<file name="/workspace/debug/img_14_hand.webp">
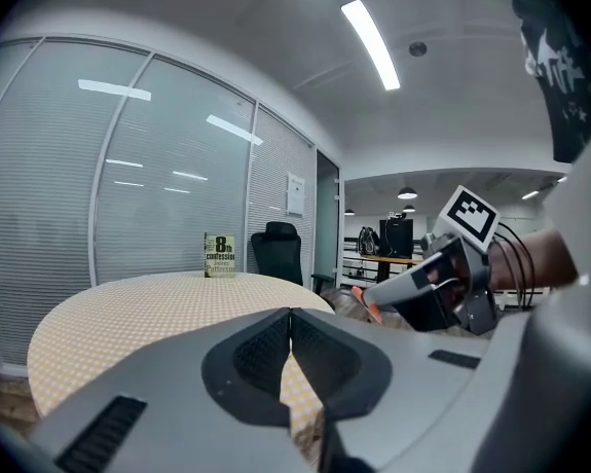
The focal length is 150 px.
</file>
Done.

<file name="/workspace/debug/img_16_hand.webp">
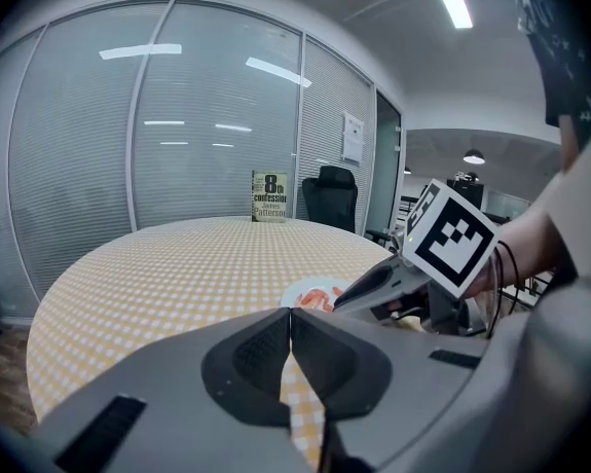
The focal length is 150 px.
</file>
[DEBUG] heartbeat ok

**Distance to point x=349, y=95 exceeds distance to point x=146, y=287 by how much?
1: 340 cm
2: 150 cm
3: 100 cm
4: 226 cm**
3

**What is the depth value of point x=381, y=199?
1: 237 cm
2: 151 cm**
1

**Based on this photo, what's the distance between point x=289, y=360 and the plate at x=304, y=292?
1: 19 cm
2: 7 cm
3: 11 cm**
3

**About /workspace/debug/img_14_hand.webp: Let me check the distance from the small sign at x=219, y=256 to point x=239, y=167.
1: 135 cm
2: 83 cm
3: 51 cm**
2

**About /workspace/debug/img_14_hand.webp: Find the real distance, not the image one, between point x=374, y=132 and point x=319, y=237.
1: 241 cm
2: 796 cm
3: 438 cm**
1

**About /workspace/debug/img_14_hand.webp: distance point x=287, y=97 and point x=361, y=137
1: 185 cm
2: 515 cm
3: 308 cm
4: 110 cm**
1

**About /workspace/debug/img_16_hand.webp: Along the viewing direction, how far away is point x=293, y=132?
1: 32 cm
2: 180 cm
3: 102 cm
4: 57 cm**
3

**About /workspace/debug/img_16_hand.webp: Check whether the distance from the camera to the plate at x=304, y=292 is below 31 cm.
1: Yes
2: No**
1

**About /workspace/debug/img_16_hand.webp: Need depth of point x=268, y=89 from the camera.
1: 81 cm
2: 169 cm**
1

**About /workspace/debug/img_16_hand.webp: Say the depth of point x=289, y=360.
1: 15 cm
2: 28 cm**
1

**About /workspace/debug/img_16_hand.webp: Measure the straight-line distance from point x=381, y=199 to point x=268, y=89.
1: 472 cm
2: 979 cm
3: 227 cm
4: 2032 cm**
3

